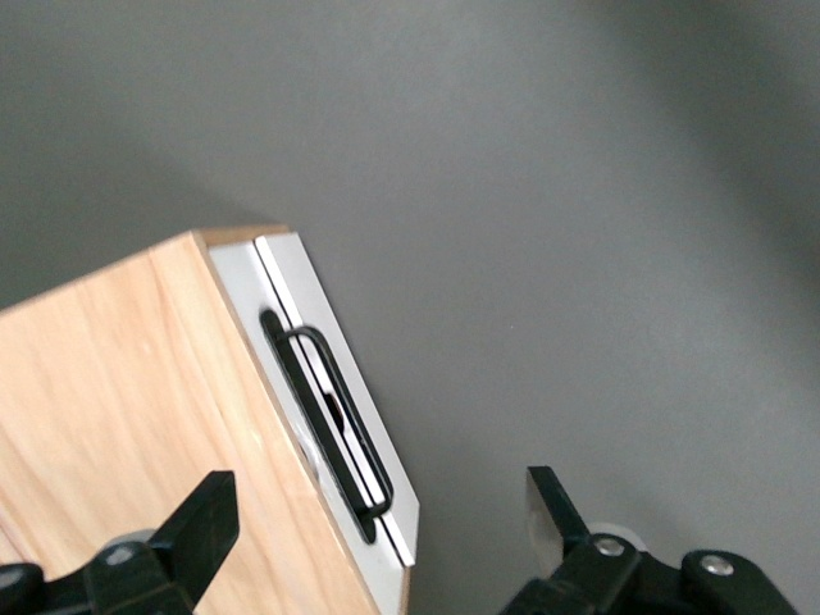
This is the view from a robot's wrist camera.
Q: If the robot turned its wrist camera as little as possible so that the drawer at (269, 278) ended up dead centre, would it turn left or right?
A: left
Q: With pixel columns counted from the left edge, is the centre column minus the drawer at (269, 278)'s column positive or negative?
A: positive
